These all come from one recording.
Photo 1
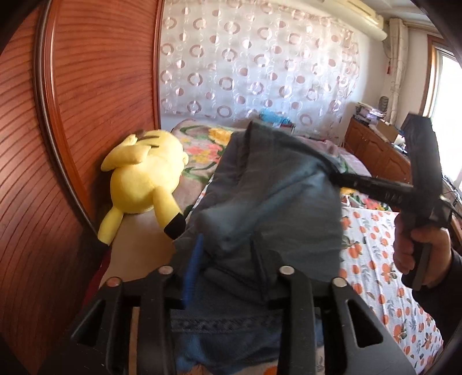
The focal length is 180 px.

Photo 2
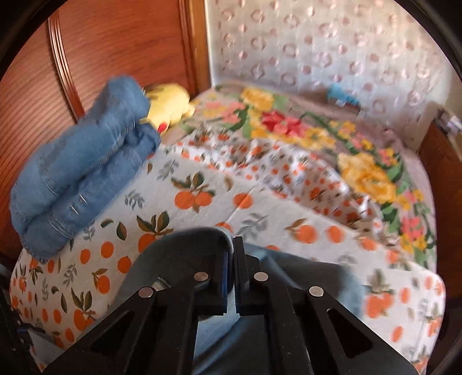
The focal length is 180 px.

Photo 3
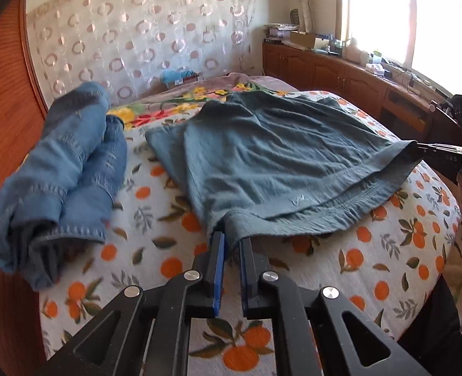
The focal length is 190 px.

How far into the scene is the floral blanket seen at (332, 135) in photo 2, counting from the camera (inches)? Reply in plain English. 28.4 in, roughly.
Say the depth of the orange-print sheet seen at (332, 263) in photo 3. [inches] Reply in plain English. Maybe 6.1 in.
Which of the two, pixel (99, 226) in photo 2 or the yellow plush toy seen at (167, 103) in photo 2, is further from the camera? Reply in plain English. The farther one is the yellow plush toy seen at (167, 103) in photo 2.
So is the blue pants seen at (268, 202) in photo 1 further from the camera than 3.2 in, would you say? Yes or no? Yes.
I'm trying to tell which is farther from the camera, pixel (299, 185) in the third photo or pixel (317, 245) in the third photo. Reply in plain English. Pixel (299, 185) in the third photo is further.
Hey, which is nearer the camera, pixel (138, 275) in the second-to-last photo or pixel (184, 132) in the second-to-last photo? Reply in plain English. It's pixel (138, 275) in the second-to-last photo.
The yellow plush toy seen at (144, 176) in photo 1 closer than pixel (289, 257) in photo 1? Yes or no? No.
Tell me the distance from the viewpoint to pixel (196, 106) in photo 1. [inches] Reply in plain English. Maybe 66.8 in.
